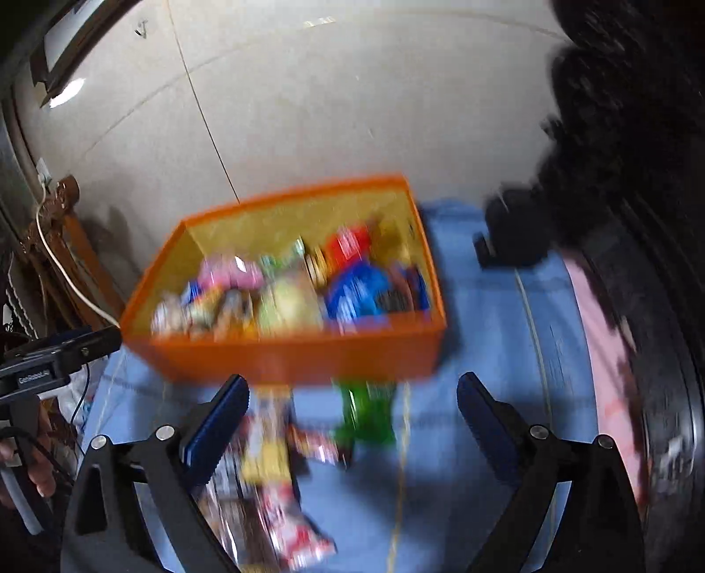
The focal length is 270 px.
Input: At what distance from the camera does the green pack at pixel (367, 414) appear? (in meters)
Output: around 0.229 metres
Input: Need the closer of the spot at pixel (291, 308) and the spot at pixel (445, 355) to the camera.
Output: the spot at pixel (291, 308)
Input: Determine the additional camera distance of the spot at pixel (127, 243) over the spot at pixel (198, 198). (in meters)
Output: around 0.111 metres
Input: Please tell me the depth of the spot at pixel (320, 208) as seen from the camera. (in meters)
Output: around 0.342 metres
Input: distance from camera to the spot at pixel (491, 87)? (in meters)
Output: around 0.220 metres
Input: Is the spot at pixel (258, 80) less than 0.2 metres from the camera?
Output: no
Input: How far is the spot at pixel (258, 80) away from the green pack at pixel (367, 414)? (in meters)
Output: around 0.404 metres
